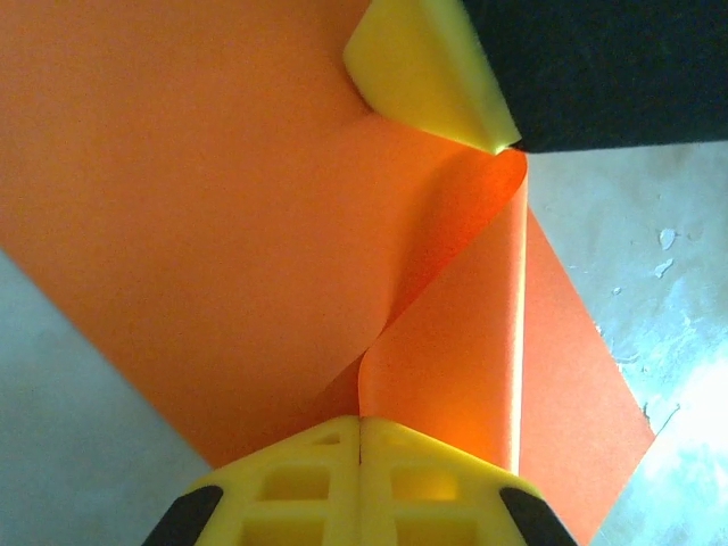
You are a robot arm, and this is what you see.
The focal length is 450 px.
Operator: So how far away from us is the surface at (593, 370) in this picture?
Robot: about 13.0 cm
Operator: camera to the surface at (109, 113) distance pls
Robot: about 7.7 cm
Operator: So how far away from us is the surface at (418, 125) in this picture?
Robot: about 8.7 cm
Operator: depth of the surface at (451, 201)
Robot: about 10.8 cm
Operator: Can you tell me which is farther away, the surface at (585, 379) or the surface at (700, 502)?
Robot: the surface at (700, 502)
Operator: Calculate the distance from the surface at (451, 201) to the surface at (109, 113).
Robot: about 7.3 cm
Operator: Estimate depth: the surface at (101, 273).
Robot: about 7.6 cm
